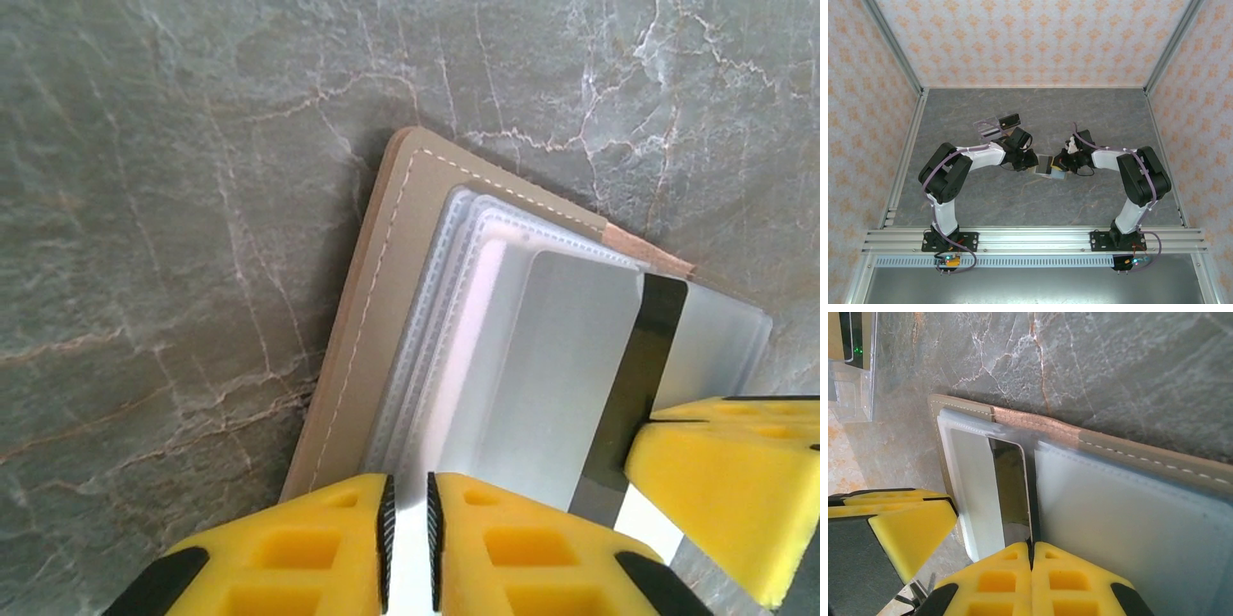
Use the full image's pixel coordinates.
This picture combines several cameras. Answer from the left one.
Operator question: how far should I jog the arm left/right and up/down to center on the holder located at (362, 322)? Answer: Left by 8 millimeters, up by 34 millimeters
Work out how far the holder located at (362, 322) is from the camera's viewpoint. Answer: Around 83 millimeters
